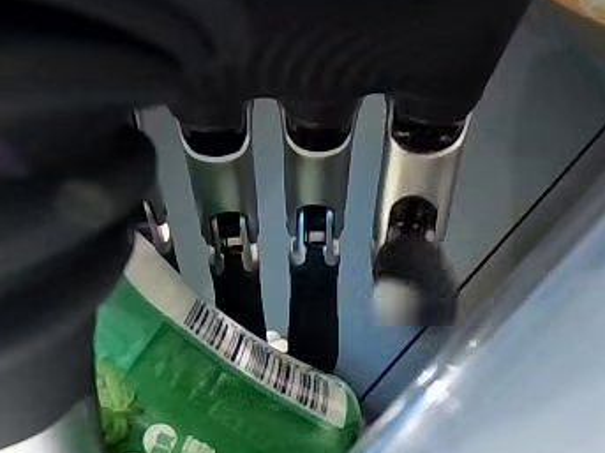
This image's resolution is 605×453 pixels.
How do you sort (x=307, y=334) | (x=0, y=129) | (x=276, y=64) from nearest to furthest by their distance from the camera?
(x=0, y=129)
(x=276, y=64)
(x=307, y=334)

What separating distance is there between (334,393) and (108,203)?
0.067 meters

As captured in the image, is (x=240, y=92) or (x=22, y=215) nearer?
(x=22, y=215)

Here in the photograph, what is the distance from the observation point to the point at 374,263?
113mm

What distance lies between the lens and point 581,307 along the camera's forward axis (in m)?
0.154

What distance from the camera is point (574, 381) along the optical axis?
0.150 metres

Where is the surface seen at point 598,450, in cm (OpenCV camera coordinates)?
(7.9, 6.0, 14.4)

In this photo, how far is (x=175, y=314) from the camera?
104 millimetres

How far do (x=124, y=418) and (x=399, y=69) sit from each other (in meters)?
0.075

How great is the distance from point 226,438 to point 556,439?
10.0 centimetres

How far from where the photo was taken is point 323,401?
4.27 inches

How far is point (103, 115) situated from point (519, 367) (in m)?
0.135

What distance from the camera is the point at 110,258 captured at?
0.066 meters

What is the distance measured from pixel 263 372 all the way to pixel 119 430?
0.029m

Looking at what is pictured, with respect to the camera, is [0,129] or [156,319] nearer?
[0,129]

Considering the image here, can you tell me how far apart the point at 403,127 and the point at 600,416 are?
105 millimetres

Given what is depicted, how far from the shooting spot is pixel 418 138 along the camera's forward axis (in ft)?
0.340

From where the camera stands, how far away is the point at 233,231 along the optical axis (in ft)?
0.472

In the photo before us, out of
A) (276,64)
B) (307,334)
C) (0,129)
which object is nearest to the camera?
(0,129)

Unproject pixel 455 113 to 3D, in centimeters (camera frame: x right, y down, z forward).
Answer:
(2.4, -1.7, 9.0)

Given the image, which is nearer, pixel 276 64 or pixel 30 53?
pixel 30 53

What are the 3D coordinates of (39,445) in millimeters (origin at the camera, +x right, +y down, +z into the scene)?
(-36, 30, 72)

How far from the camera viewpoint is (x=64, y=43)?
0.183 ft
